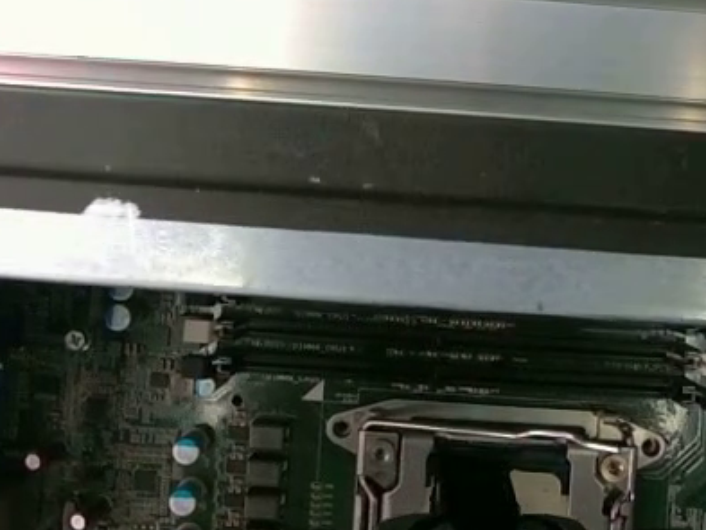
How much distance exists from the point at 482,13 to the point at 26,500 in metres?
0.209

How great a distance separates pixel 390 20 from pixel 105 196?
7.40 inches

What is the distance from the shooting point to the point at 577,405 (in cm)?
21.3

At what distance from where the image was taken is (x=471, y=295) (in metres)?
0.068

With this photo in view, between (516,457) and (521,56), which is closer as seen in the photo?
(516,457)

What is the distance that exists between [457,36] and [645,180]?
0.186 m

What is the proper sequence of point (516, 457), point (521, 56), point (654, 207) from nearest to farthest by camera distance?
point (654, 207) < point (516, 457) < point (521, 56)

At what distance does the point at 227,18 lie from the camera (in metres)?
0.241

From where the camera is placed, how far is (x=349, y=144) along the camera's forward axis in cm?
6.6

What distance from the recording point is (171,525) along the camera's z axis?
22.7 centimetres

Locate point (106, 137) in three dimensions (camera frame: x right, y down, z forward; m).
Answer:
(-0.023, -0.012, 0.069)

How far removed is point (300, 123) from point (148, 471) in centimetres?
18.6

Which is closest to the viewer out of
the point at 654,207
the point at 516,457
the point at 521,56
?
the point at 654,207

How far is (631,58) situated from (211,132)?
0.204 m

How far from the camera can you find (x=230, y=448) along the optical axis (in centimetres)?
22.4

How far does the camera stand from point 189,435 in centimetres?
22.1

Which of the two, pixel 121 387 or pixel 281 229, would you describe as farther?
pixel 121 387

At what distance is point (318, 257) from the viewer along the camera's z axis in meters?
0.069

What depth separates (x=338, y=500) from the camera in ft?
0.729

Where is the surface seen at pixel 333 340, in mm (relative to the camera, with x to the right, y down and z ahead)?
(-5, 22, 219)

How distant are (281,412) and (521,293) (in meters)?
0.165

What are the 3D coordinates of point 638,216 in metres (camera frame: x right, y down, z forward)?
(0.027, -0.005, 0.066)

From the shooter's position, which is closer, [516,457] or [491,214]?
[491,214]
